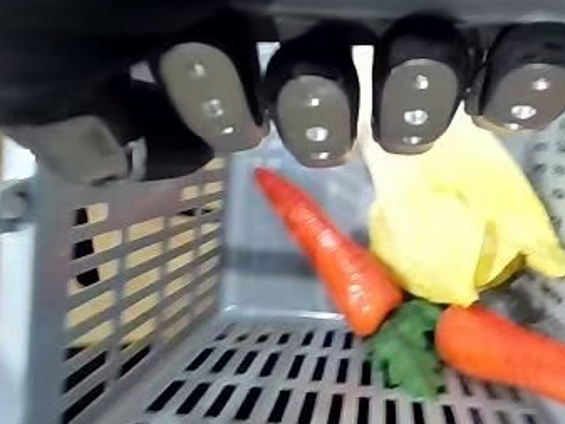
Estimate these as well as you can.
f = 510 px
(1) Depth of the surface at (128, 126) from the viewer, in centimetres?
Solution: Approx. 9.0 cm
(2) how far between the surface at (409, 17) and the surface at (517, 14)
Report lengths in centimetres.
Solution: Approx. 1.6 cm
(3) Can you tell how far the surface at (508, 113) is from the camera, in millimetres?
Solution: Approx. 87 mm
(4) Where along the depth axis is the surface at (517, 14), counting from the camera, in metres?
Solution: Approx. 0.070 m
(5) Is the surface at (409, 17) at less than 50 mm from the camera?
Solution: No
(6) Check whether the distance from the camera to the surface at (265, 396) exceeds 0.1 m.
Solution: Yes
